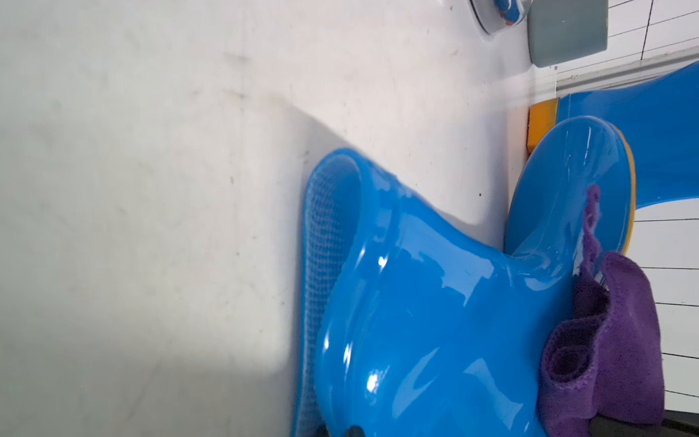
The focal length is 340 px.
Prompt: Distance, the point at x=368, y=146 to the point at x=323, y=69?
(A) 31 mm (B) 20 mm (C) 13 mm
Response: A

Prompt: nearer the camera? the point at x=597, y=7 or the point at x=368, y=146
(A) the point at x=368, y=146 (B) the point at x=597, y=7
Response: A

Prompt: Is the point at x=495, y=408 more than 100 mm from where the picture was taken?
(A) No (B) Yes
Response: B

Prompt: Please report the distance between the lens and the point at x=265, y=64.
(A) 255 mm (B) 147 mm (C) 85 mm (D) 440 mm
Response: C

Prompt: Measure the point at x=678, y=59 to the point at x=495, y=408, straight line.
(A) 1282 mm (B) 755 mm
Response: B

